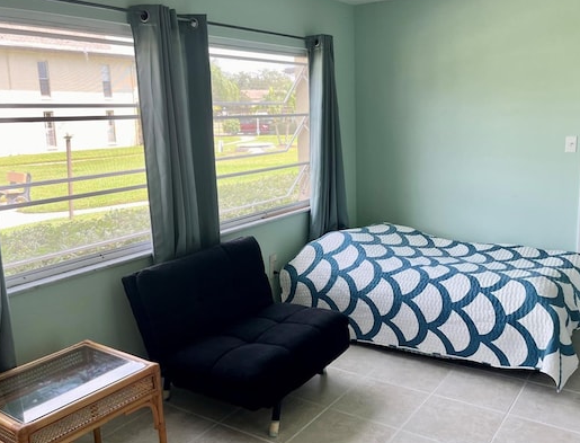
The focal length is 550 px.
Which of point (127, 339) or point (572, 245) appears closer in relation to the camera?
point (127, 339)

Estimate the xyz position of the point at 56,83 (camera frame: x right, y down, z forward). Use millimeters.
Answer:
(-1060, -626, 2555)

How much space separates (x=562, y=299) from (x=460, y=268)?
602 mm

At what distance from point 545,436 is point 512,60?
8.37 feet

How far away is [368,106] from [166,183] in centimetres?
223

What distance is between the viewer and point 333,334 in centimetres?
289

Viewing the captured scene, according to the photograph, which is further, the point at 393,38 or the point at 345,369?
the point at 393,38

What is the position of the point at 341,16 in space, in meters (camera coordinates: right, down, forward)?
(0.41, -1.62, 4.33)

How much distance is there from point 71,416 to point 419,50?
11.4 feet

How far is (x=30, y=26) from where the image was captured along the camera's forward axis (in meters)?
2.43

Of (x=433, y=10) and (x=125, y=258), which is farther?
(x=433, y=10)

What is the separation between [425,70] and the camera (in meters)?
4.21

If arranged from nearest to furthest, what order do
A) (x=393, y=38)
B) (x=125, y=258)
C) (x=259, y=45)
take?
(x=125, y=258)
(x=259, y=45)
(x=393, y=38)

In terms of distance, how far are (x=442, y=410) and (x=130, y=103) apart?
7.28 feet

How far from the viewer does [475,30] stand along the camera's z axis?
155 inches

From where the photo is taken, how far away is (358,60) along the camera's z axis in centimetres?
452

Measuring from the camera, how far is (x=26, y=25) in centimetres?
241

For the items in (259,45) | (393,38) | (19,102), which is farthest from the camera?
(393,38)

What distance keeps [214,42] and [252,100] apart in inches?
19.9

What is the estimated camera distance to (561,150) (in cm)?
376

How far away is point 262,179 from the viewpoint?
150 inches

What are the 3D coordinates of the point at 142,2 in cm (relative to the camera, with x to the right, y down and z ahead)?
(-74, -110, 281)

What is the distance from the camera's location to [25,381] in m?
2.19
